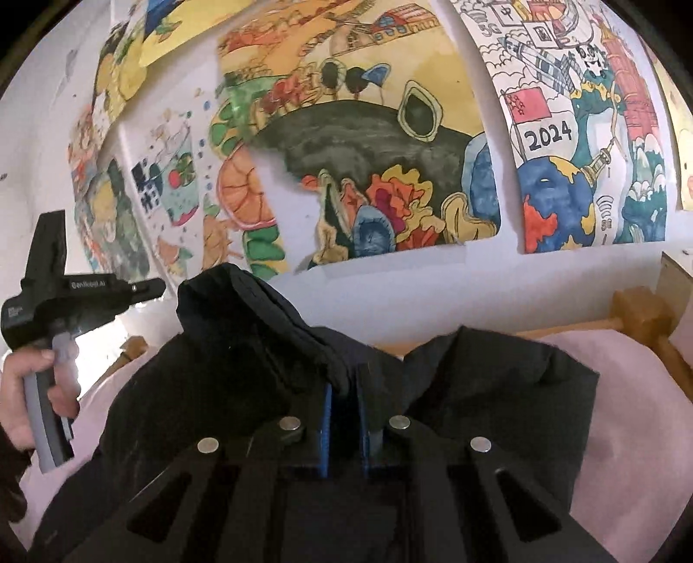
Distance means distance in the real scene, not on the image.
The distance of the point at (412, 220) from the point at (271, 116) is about 19.3 centimeters.
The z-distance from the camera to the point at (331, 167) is 25.4 centimeters.
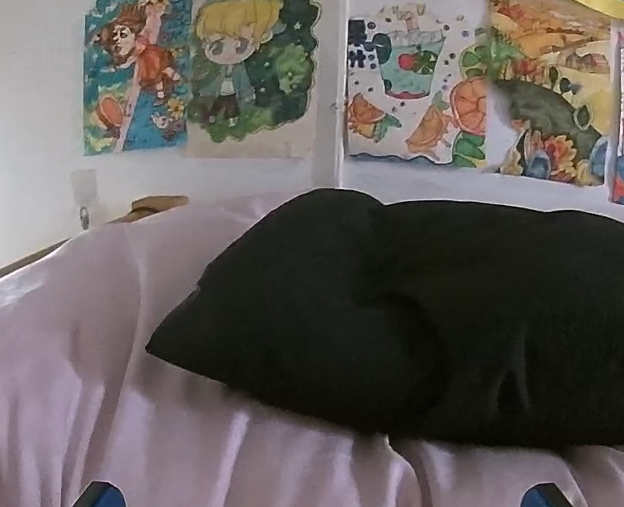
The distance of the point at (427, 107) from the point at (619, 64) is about 41.0 centimeters.
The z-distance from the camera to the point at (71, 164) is 95.2 centimeters.
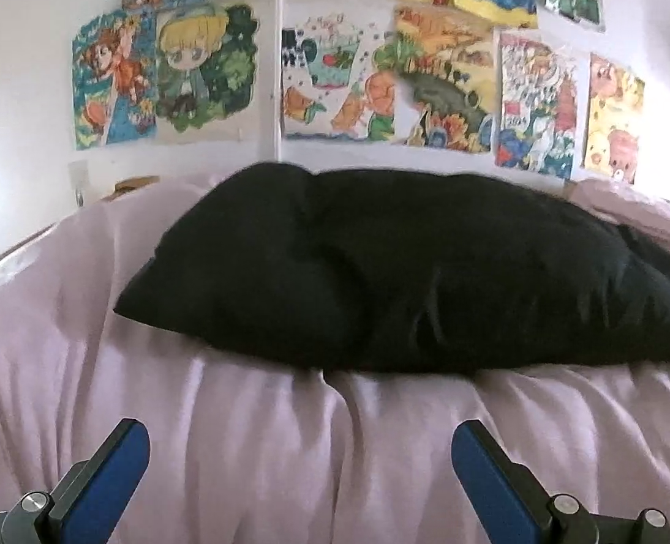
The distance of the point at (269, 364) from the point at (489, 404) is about 12.5 centimeters.
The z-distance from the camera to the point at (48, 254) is 25.5 centimeters.
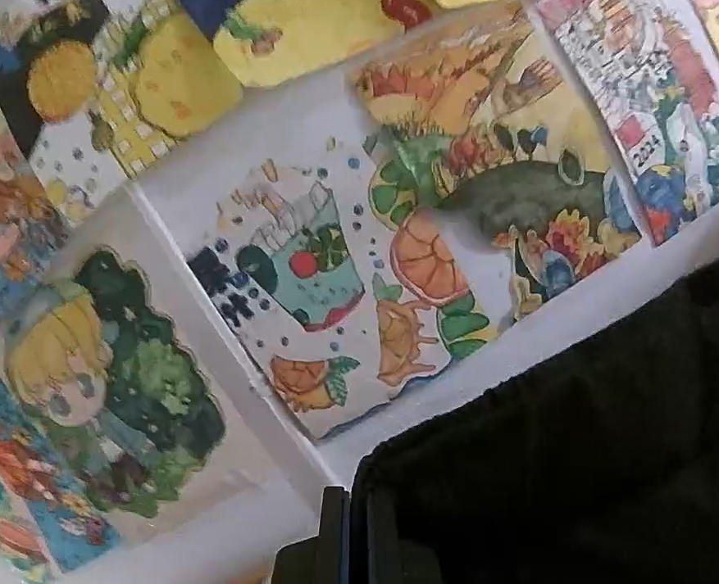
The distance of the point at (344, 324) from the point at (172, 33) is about 38.5 centimeters.
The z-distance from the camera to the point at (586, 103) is 57.9 centimeters.
